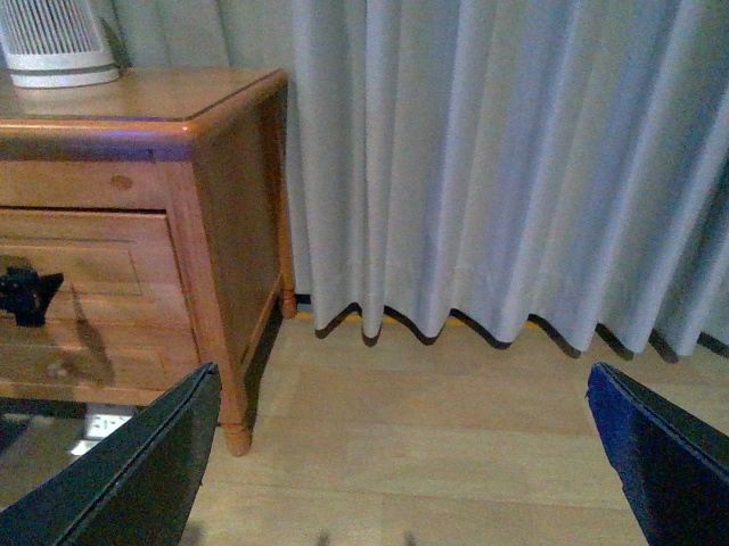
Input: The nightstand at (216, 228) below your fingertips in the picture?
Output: No.
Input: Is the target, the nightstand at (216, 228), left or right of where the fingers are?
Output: Left.
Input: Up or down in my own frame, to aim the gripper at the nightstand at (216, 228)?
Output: Down.
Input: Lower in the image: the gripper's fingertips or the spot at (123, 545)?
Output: The spot at (123, 545).
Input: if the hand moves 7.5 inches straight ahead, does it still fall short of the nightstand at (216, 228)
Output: Yes.
